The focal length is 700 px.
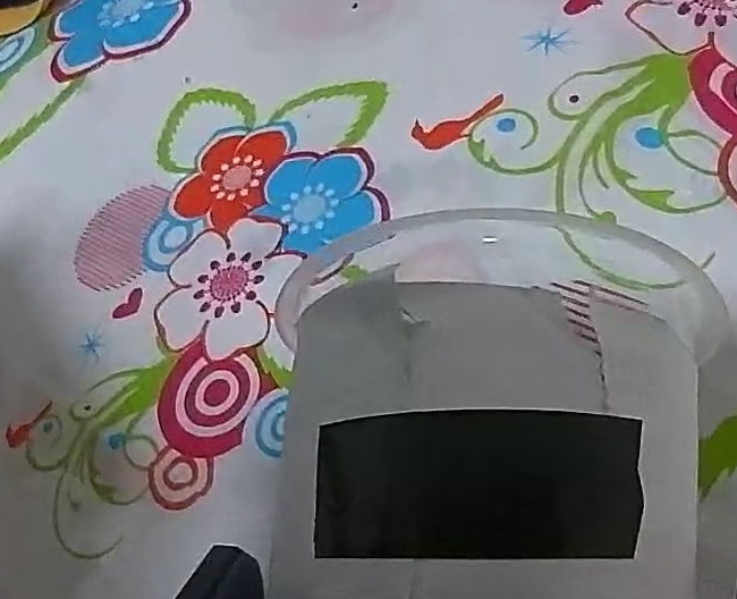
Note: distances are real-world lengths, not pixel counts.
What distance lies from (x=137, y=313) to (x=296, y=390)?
10.0cm

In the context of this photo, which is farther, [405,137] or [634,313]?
[405,137]

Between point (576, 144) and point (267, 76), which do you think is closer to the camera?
point (576, 144)

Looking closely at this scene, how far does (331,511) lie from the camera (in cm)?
8.5

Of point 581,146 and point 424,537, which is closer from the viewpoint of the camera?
point 424,537

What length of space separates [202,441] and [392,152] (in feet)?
0.31

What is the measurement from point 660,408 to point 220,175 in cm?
15.6

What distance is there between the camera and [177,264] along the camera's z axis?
0.19 metres

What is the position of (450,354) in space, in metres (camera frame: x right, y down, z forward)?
(0.010, 0.007, 0.084)

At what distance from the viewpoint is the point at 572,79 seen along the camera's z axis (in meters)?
0.20

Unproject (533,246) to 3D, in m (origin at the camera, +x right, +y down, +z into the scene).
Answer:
(0.041, -0.014, 0.172)

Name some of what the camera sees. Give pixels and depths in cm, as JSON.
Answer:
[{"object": "paper-wrapped cup", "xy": [493, 505], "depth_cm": 7.6}]

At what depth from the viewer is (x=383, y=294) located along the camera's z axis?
0.299ft

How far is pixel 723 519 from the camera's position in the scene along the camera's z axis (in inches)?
4.99

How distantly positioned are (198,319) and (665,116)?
144 millimetres

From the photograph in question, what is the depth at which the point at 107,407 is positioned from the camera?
0.17 metres

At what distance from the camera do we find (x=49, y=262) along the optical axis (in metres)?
0.20

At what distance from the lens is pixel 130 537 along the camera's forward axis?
15.0cm
